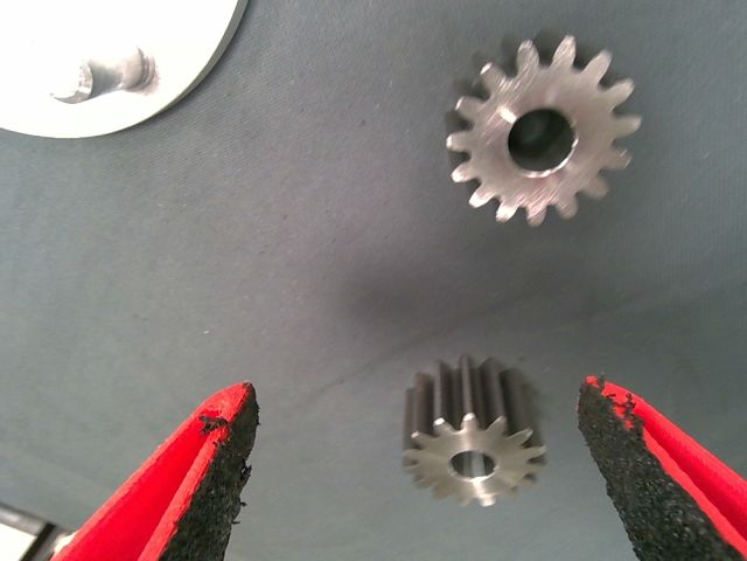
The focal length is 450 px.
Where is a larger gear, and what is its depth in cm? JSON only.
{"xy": [562, 99], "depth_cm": 10.0}
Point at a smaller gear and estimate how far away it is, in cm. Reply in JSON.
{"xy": [473, 450], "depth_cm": 16.8}
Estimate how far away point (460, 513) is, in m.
0.23
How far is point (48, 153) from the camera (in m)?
0.14
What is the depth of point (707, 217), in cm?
13.7
